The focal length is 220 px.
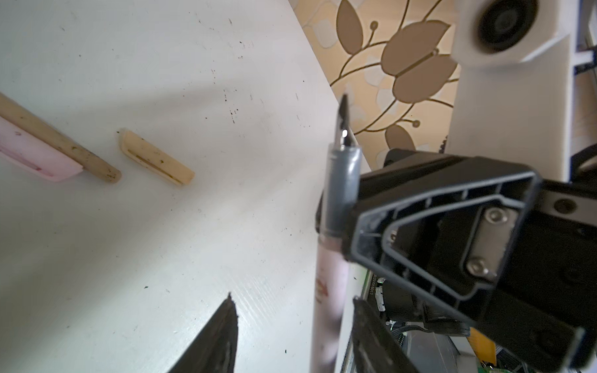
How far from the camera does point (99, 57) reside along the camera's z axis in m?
0.175

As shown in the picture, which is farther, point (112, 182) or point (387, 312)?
point (387, 312)

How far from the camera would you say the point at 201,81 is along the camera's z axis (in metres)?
0.245

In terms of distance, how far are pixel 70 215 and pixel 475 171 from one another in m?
0.221

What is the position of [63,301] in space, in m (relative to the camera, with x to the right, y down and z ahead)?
(-0.137, 0.062, 0.126)

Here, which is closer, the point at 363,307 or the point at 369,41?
the point at 363,307

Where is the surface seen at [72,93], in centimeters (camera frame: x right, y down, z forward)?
(-16.3, -6.3, 15.7)

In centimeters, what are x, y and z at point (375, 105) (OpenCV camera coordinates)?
(19.7, -19.4, 56.6)

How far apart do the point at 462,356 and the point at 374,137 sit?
25.35 inches

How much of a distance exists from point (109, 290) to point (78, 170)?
0.252ft

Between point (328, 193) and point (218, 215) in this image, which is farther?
point (218, 215)

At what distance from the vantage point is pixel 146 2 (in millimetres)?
222

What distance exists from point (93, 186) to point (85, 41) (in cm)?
11.2

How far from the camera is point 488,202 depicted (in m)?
0.086

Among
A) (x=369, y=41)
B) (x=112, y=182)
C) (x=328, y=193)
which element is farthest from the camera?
(x=369, y=41)

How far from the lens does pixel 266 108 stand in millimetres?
320

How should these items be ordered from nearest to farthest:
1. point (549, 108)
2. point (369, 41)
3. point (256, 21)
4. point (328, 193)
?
1. point (328, 193)
2. point (549, 108)
3. point (256, 21)
4. point (369, 41)

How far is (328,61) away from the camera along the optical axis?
0.569 meters

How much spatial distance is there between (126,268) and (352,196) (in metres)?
0.168

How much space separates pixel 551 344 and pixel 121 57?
31.1cm

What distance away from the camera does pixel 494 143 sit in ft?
0.359

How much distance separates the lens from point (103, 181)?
156mm

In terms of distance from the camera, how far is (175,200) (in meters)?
0.189
